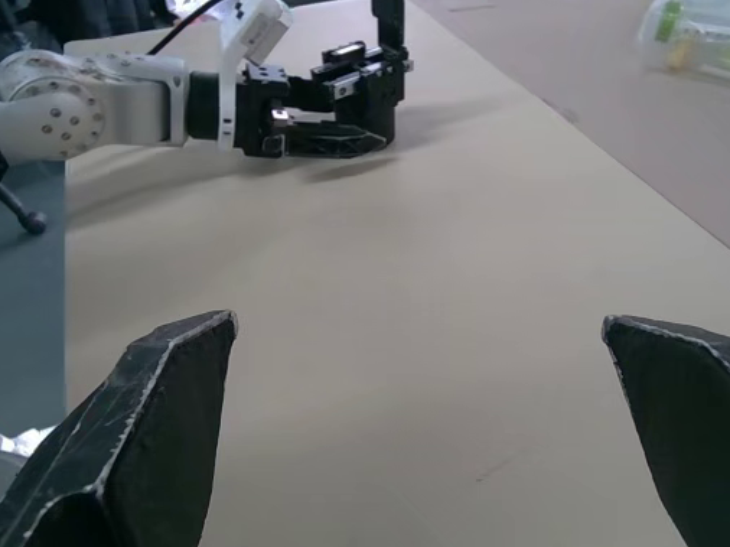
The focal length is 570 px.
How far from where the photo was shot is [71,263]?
36.0 cm

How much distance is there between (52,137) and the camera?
1.179 ft

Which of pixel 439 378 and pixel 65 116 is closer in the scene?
pixel 439 378

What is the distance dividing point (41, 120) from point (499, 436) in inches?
12.77

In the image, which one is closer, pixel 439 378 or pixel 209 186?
pixel 439 378

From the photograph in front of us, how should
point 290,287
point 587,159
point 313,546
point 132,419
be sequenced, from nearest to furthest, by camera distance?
point 132,419 < point 313,546 < point 290,287 < point 587,159

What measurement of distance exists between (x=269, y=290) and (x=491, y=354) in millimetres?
131

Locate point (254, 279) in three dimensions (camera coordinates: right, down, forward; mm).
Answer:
(-65, 3, 340)

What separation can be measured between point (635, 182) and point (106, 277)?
359 millimetres

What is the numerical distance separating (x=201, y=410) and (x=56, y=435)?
2.3 cm

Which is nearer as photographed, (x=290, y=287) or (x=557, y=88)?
(x=290, y=287)

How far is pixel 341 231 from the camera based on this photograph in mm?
369

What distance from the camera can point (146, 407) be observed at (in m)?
0.067

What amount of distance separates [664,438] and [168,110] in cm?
38.0

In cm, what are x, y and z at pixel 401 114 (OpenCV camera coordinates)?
(3.1, -13.4, 47.4)

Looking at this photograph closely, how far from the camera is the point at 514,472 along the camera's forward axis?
24.2cm

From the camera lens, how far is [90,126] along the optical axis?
0.365 m

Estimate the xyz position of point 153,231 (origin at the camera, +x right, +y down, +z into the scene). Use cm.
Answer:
(-13.9, -2.8, 37.9)

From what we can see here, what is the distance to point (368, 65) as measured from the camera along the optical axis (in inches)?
16.04

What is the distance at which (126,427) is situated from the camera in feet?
0.208

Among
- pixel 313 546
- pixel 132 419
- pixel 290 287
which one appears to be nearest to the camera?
pixel 132 419

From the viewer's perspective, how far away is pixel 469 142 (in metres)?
0.439

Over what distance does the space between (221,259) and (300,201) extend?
7.2cm
